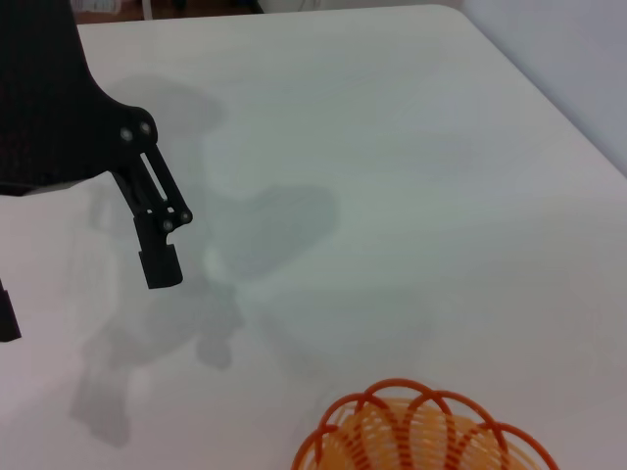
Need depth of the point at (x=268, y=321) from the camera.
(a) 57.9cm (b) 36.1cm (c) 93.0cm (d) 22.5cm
b
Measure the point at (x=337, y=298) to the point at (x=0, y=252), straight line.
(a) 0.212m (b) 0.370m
a
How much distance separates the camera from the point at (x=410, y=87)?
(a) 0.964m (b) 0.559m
b
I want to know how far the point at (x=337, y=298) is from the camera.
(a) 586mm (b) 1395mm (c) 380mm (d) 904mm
c
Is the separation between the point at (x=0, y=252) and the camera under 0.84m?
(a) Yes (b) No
a
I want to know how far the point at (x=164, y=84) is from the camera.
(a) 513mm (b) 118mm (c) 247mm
a
